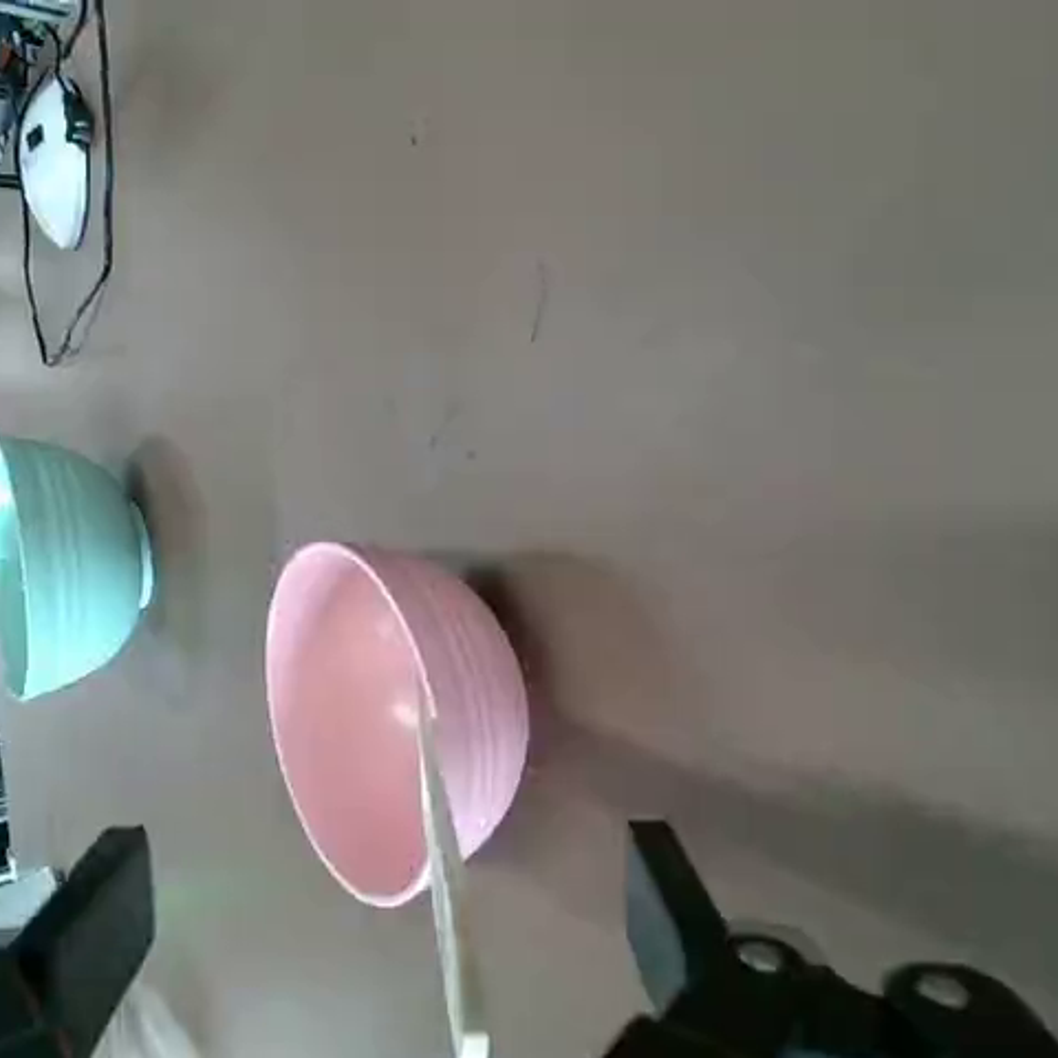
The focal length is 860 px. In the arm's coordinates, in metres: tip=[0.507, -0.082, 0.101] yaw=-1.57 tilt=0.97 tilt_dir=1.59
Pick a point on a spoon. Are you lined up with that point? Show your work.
Spoon: at (439, 840)
Going straight down, the gripper lands at: (757, 714)
Offset right in the picture ≈ -0.022 m
Offset up in the picture ≈ -0.018 m
Picture right, in the arm's axes = (cos(yaw), sin(yaw)) = (cos(-1.57), sin(-1.57)) = (0.001, -1.000)
Picture up, in the arm's axes = (-sin(yaw), cos(yaw)) = (1.000, 0.001)
Move = offset right × picture right + offset up × picture up = -0.022 × (0.001, -1.000) + (-0.018) × (1.000, 0.001) = (-0.018, 0.022) m
Goal = tip + move = (0.507, -0.082) + (-0.018, 0.022) = (0.489, -0.060) m
Distance to move = √((-0.018)² + 0.022²) = 0.028 m
Lined up (within 0.02 m)? 0.028 ≥ 0.02, so no
